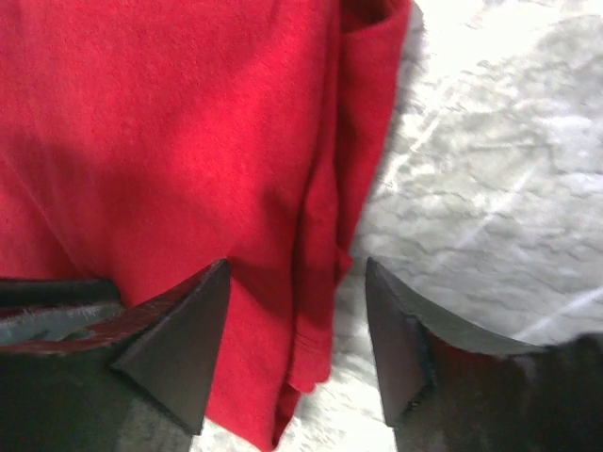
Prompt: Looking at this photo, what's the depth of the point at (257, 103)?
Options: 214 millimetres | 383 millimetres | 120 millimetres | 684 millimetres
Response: 120 millimetres

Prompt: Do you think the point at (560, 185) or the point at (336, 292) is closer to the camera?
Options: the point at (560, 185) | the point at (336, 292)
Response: the point at (560, 185)

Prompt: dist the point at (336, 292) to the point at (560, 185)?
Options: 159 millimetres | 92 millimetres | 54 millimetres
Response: 92 millimetres

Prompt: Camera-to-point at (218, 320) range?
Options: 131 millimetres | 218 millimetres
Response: 131 millimetres

